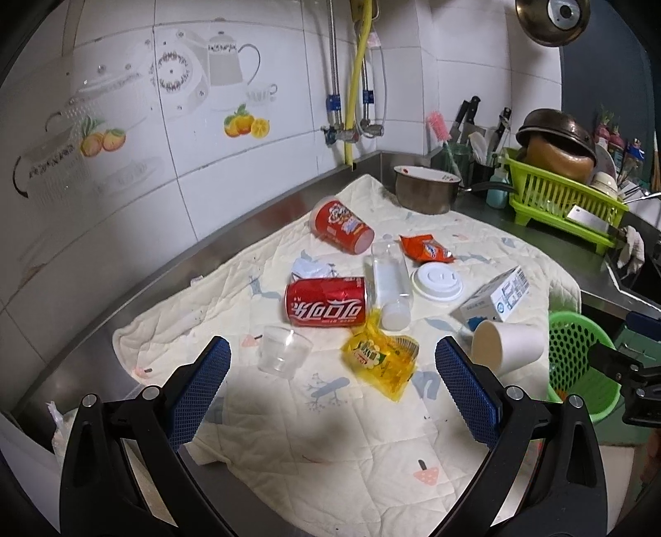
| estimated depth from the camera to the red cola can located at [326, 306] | 32.1 centimetres |
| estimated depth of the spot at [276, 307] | 39.0 centimetres |
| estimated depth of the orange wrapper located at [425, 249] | 42.7 centimetres |
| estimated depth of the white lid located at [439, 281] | 38.6 centimetres |
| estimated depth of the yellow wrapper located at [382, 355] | 24.6 centimetres |
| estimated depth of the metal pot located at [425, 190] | 57.8 centimetres |
